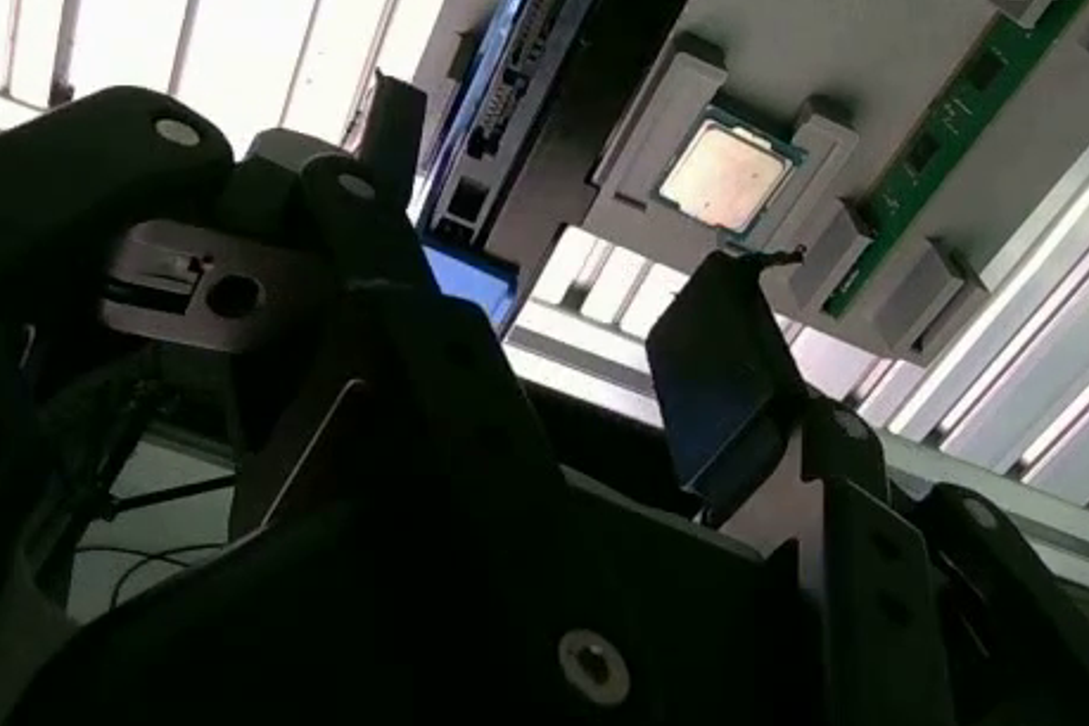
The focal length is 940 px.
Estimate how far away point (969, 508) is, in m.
0.115
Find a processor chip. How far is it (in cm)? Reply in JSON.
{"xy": [729, 172], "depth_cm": 29.9}
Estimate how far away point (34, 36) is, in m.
0.318
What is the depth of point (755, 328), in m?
0.138
